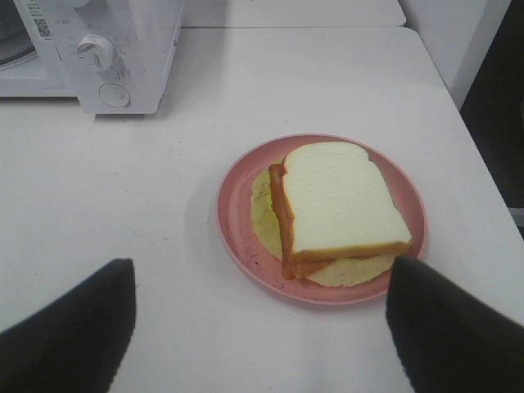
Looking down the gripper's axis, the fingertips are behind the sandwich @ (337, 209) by 24.2 centimetres.
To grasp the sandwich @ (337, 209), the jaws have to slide right.
